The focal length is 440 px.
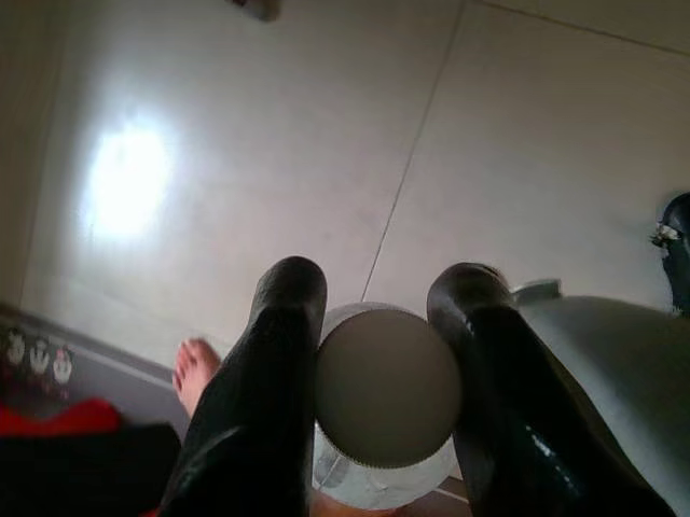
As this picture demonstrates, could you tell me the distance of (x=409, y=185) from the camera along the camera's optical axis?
0.610 metres

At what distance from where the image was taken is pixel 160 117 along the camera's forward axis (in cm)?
72.6

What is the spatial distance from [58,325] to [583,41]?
98.6 cm

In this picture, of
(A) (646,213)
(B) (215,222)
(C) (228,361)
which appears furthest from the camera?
(B) (215,222)

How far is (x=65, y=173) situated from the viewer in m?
0.810

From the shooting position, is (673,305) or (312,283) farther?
(673,305)

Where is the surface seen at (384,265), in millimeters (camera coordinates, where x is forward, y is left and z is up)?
(629, -51, -15)

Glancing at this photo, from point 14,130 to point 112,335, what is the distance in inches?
17.49

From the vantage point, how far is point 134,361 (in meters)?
0.791

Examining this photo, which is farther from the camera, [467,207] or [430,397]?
[467,207]

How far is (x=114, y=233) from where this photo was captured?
780 mm

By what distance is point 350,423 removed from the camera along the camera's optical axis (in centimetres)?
7.1

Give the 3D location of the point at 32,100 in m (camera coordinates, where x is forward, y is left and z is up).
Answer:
(0.829, 0.601, 0.294)

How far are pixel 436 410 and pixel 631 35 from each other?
0.636m

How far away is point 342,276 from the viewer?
64.8 centimetres

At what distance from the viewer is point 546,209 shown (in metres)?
0.567

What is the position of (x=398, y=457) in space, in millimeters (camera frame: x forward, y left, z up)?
(70, -8, -32)

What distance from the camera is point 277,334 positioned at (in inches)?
2.63

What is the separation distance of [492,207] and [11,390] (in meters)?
0.985

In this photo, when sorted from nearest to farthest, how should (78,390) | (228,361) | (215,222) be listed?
(228,361) < (215,222) < (78,390)

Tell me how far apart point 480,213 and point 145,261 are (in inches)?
22.29

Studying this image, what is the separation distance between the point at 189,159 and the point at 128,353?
37.2 cm
